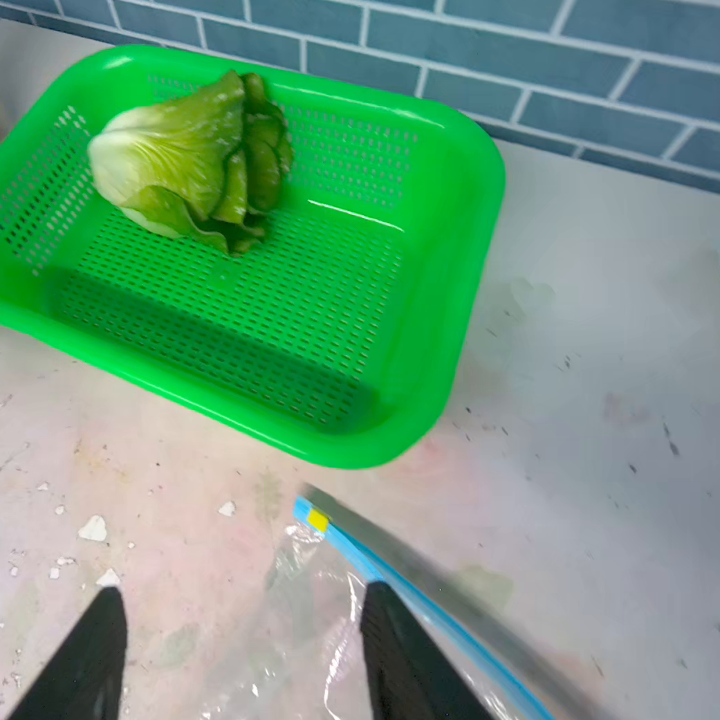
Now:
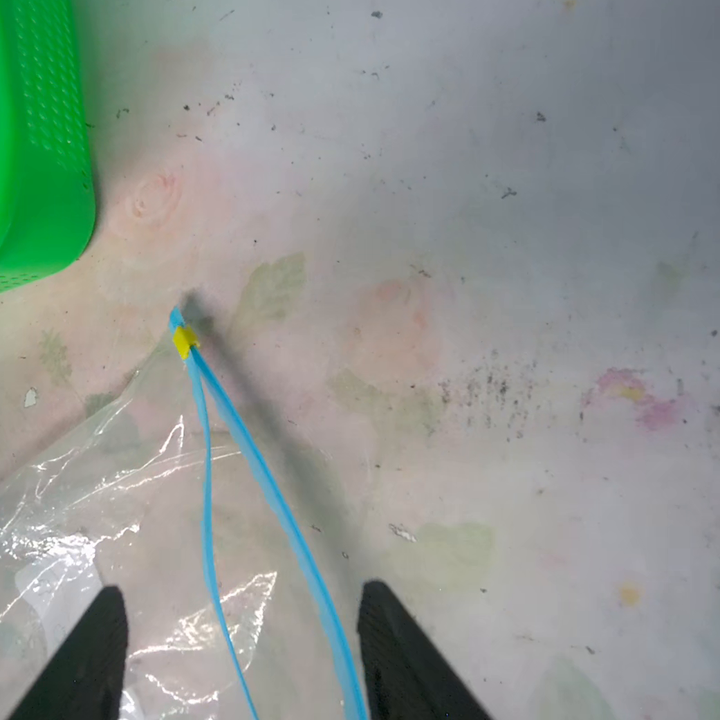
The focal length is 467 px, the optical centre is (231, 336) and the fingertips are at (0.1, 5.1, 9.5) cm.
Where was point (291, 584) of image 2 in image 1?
out of view
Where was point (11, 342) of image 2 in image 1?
[234, 452]
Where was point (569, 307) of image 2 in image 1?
out of view
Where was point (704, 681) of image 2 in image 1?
out of view
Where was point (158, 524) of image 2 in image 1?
[293, 705]
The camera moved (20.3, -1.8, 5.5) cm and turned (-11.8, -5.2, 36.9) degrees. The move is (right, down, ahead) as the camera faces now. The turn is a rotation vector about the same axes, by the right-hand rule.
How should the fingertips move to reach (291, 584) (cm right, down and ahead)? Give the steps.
Match in image 1: out of view, so can't triangulate
Depth by eye ≈ 22.4 cm
Right of the camera ≈ 2.9 cm
Down from the camera ≈ 11.1 cm
Offset = (right, down, depth) − fingertips = (2.9, 11.1, 22.4) − (0.1, 5.1, 9.5) = (2.8, 6.0, 12.9) cm
If I closed now, would that point be between the fingertips? no
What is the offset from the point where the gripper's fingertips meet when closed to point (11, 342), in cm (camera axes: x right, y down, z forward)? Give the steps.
Match in image 1: (234, 452)
Lens distortion: small
Corrected for the turn = (234, 452) rotated by (11.8, 5.2, -36.9) degrees = (312, 323)
Shift in x = 312 − 11 = 301 px
Pixels from centre = 312 − 231 = 81 px
Depth = (focal length × move right − pixels from centre × move ahead) ÷ shift = (467 × 20.3 − 81 × 5.5) ÷ 301 = (9480.1 − 445.5) ÷ 301 = 9034.6 ÷ 301 = 30.0 cm
Right of the camera = (x − centre x) × depth ÷ focal length = (11 − 231) × 30.0 ÷ 467 = -14.1 cm
Down from the camera = (y − centre y) × depth ÷ focal length = (342 − 336) × 30.0 ÷ 467 = 0.4 cm
Offset = (right, down, depth) − fingertips = (-14.1, 0.4, 30.0) − (0.1, 5.1, 9.5) = (-14.2, -4.7, 20.5) cm
If I closed now, would that point be between the fingertips? no
